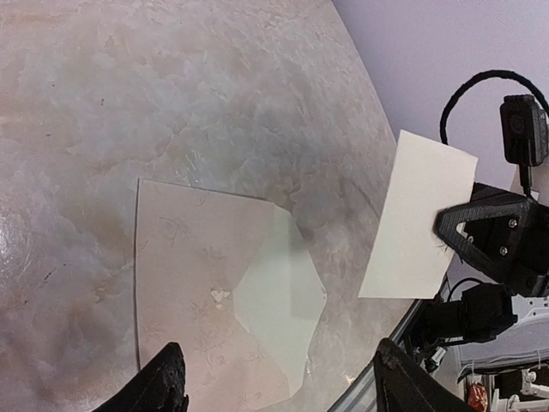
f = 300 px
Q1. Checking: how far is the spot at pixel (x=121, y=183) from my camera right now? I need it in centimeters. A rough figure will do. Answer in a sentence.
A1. The spot at pixel (x=121, y=183) sits 17 centimeters from the camera.

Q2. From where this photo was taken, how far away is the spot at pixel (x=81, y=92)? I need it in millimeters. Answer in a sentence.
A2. The spot at pixel (x=81, y=92) appears at a camera distance of 163 millimeters.

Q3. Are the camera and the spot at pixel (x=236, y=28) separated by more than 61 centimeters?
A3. Nope.

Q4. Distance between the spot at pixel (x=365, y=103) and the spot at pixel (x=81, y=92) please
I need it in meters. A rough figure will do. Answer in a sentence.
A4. In the real scene, the spot at pixel (x=365, y=103) and the spot at pixel (x=81, y=92) are separated by 0.47 meters, point to point.

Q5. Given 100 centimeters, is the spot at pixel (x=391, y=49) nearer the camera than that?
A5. Yep.

